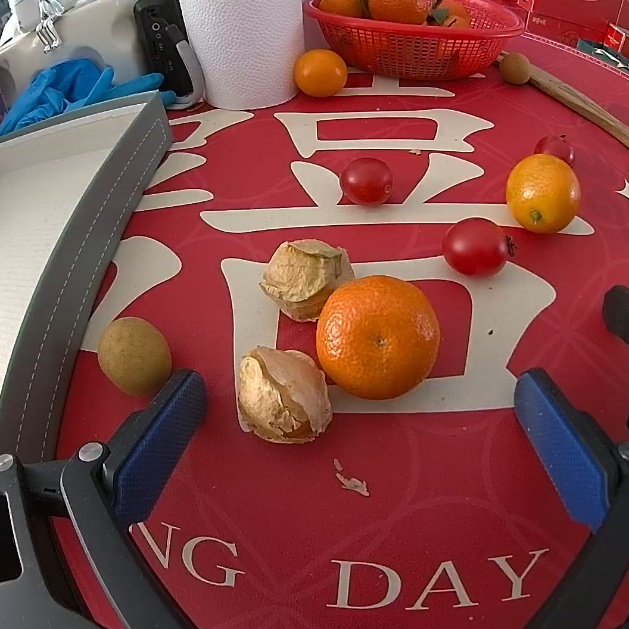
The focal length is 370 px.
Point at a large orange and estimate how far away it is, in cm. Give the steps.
Position in the image: (379, 331)
Opposite edges: (316, 337), (439, 337)
Apparent size = 439 − 316 = 123 px
True size ≈ 3.3 cm
Distance = focal length × true size ÷ apparent size = 370 × 3.3 ÷ 123 = 9.9 cm
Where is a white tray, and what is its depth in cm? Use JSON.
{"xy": [71, 167], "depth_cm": 18.0}
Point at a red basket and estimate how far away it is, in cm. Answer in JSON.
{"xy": [413, 52], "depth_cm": 19.9}
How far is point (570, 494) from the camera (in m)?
0.063
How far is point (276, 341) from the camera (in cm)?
12.1
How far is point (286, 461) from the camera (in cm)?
9.7
